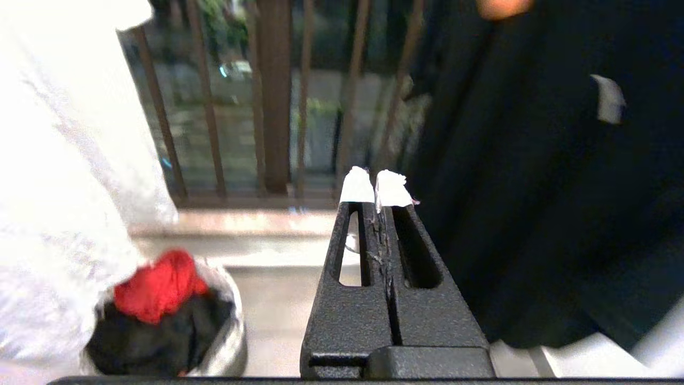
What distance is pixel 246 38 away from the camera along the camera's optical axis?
0.84 m

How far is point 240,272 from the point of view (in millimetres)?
1292

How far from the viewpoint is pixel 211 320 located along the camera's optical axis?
845 millimetres

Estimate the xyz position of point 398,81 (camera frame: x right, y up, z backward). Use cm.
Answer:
(15.3, 30.9, -93.7)

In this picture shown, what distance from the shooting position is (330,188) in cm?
117.2

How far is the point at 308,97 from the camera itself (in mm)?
944

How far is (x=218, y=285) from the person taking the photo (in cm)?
90.6

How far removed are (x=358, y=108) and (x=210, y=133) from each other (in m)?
0.44

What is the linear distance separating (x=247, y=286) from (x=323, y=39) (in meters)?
0.89

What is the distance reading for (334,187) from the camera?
46.21 inches

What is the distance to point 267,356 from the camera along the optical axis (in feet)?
3.66

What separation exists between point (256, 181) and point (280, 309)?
45.8 cm

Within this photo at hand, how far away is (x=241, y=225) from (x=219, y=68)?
483 millimetres

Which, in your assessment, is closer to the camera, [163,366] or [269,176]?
[163,366]

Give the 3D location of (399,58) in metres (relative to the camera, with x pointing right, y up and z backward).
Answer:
(0.149, 0.354, -0.892)

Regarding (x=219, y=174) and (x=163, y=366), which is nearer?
(x=163, y=366)

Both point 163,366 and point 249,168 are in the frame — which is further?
point 249,168
